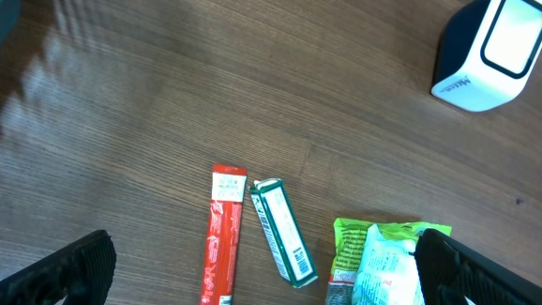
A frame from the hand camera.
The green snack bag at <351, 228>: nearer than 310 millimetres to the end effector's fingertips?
yes
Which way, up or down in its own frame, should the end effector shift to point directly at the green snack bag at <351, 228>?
down
